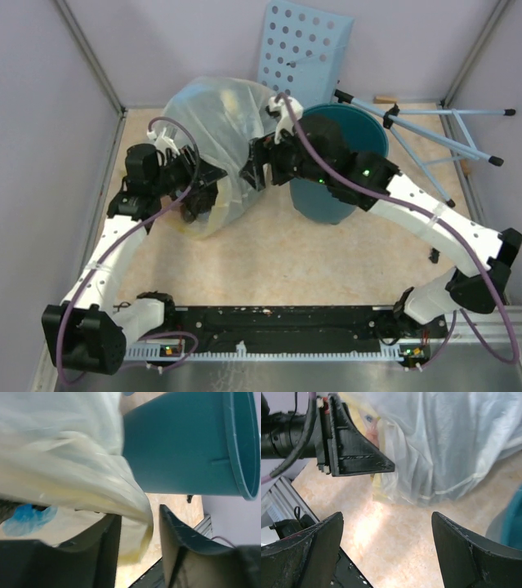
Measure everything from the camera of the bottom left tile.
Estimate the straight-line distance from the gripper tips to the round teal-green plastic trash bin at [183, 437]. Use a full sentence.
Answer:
The round teal-green plastic trash bin at [183, 437] is located 17.5 cm from the end effector's fingertips.
